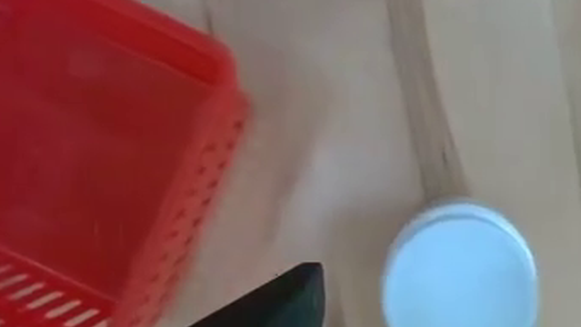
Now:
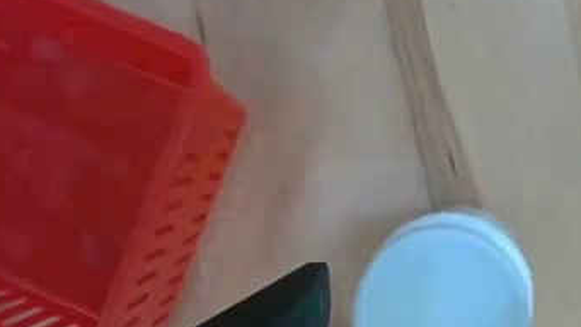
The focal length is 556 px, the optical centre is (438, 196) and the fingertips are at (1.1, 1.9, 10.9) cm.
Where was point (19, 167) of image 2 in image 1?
[26, 146]
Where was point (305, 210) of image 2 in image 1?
[304, 197]
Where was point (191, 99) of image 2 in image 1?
[217, 96]
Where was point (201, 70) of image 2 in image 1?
[229, 70]
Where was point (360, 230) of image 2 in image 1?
[358, 217]
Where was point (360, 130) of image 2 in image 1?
[359, 125]
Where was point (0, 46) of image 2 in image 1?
[9, 28]
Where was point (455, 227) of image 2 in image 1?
[474, 217]
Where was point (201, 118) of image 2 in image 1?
[222, 112]
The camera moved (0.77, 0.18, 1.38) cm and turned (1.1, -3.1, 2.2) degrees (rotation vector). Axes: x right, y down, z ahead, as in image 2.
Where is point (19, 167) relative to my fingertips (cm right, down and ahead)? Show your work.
In image 1: (26, 146)
Lens distortion: small
Corrected for the turn = (26, 146) rotated by (-1.1, 3.1, -2.2) degrees = (70, 173)
Disparity in x = 70 - 19 = 51 px
Pixels from centre = 70 - 438 = -368 px
Depth = (focal length × move right - pixels from centre × move ahead) / disparity = (556 × 0.77 - (-368) × 1.38) / 51 = (428.12 - (-507.84)) / 51 = 935.96 / 51 = 18.4 cm
Right of the camera ≈ -14.1 cm
Down from the camera ≈ -1.0 cm
Offset = (right, down, depth) - fingertips = (-14.1, -1.0, 18.4) - (1.1, 1.9, 10.9) = (-15.2, -2.9, 7.5) cm
Between the fingers? no
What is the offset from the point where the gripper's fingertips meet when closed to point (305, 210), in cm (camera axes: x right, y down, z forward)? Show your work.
In image 1: (304, 197)
Lens distortion: small
Corrected for the turn = (304, 197) rotated by (-1.1, 3.1, -2.2) degrees = (336, 212)
Disparity in x = 336 - 305 = 31 px
Pixels from centre = 336 - 438 = -102 px
Depth = (focal length × move right - pixels from centre × move ahead) / disparity = (556 × 0.77 - (-102) × 1.38) / 31 = (428.12 - (-140.76)) / 31 = 568.88 / 31 = 18.4 cm
Right of the camera = (x - centre x) × depth / focal length = (305 - 438) × 18.4 / 556 = -4.4 cm
Down from the camera = (y - centre y) × depth / focal length = (210 - 196) × 18.4 / 556 = 0.5 cm
Offset = (right, down, depth) - fingertips = (-4.4, 0.5, 18.4) - (1.1, 1.9, 10.9) = (-5.5, -1.4, 7.5) cm
Between the fingers? no
